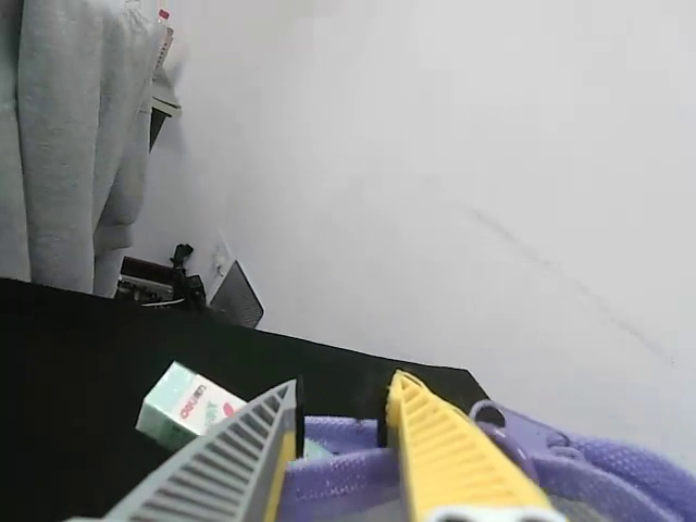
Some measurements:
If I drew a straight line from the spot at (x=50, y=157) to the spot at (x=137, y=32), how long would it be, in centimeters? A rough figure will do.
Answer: Close to 17 centimeters.
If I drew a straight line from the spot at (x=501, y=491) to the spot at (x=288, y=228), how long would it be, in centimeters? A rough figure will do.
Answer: Close to 114 centimeters.
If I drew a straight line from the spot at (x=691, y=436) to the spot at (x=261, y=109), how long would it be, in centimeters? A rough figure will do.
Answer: Close to 120 centimeters.
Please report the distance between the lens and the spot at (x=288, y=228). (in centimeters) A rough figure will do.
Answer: Its depth is about 121 centimeters.
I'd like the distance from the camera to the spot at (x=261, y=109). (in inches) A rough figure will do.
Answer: About 55 inches from the camera.
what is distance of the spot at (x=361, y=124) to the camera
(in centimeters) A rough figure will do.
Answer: It's 108 centimeters away.
